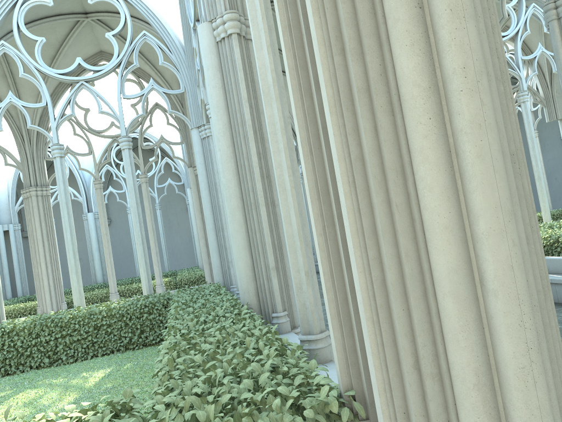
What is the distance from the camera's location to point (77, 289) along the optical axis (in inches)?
364

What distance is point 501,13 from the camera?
7818 mm

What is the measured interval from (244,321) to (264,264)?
3.59 feet

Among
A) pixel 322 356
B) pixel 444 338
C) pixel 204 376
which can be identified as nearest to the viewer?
pixel 444 338

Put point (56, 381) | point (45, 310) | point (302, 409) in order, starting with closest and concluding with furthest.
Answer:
point (302, 409)
point (56, 381)
point (45, 310)

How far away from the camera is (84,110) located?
14.1m

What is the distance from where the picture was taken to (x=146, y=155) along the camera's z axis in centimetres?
2667

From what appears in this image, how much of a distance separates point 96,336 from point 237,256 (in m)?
4.46

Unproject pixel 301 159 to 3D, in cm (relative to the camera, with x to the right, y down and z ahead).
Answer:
(9, -22, 205)

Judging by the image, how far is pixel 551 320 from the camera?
1.63m

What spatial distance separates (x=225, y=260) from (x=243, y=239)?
14.7 ft

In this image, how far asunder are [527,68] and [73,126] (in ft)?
49.8

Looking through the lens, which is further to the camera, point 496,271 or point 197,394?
point 197,394

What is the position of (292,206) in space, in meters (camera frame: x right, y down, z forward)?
(0.09, -0.03, 3.76)

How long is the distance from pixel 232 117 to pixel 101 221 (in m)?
9.75

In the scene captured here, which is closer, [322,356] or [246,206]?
[322,356]

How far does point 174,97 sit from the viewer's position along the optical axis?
14.2 metres

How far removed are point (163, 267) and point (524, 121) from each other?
1981 cm

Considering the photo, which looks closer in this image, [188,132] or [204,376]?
[204,376]

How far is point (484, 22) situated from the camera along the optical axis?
1647 millimetres

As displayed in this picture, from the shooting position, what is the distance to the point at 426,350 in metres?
1.50

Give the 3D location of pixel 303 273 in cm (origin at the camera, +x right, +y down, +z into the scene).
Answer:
(17, 48, 373)

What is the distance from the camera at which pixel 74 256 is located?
30.6 ft
